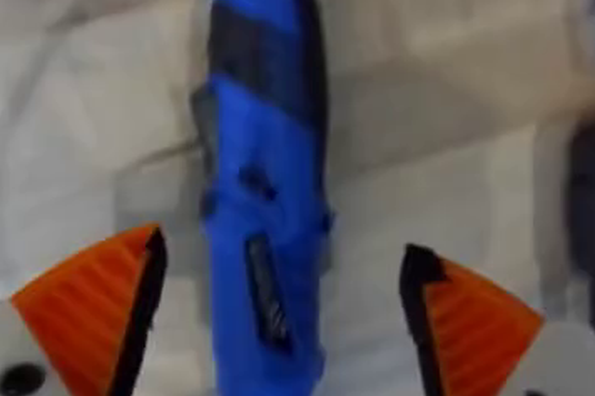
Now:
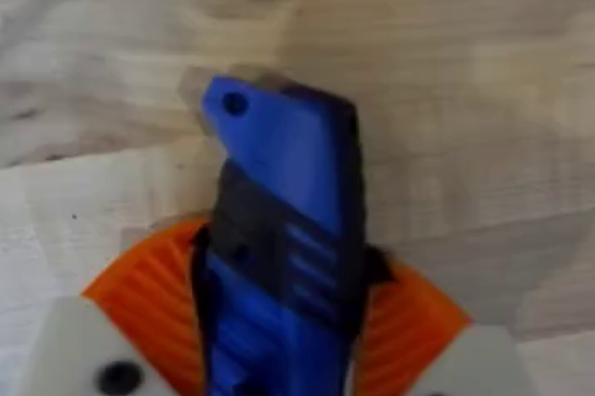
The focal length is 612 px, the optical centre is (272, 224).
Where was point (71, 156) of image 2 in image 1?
[93, 19]
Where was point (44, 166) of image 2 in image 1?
[75, 29]
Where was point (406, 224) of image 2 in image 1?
[357, 55]
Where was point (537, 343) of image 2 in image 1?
[470, 146]
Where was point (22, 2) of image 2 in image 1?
out of view
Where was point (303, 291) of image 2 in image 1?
[280, 88]
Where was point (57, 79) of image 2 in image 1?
out of view
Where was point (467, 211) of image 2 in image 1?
[403, 40]
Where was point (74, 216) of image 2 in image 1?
[100, 68]
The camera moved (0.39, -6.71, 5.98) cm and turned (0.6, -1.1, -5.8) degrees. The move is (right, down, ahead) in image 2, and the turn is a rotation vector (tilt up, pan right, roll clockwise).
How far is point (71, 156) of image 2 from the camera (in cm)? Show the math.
In image 1: (93, 19)
Lens distortion: small
Without the rotation = (93, 19) rotated by (-0.6, 1.1, 5.8) degrees = (127, 11)
Disparity in y = 11 - 156 = -145 px
Pixels from centre = 11 - 224 = -213 px
Depth = (focal length × move down - pixels from centre × move ahead) / disparity = (612 × (-6.71) - (-213) × 5.98) / (-145) = (-4106.52 - (-1273.74)) / (-145) = -2832.78 / (-145) = 19.5 cm
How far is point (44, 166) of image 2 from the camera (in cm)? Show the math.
In image 1: (75, 29)
Lens distortion: small
Without the rotation = (75, 29) rotated by (-0.6, 1.1, 5.8) degrees = (109, 19)
Disparity in y = 19 - 166 = -147 px
Pixels from centre = 19 - 224 = -205 px
Depth = (focal length × move down - pixels from centre × move ahead) / disparity = (612 × (-6.71) - (-205) × 5.98) / (-147) = (-4106.52 - (-1225.9)) / (-147) = -2880.62 / (-147) = 19.6 cm
